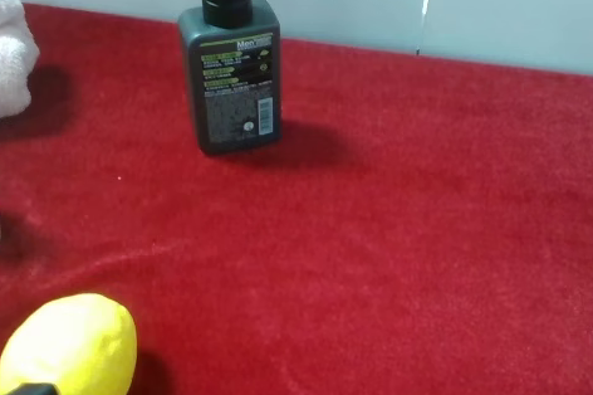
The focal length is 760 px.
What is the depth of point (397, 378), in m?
0.436
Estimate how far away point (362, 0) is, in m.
0.663
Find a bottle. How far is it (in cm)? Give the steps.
Pixel: (229, 34)
Opposite edges: (184, 59), (279, 47)
Size in the image = sqrt((279 - 184)**2 + (59 - 47)**2) = 96 px
Physical size ~ 6.4 cm
Depth = focal length * physical size / size in the image = 760 * 6.4 / 96 = 50.7 cm
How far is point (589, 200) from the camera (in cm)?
54.7
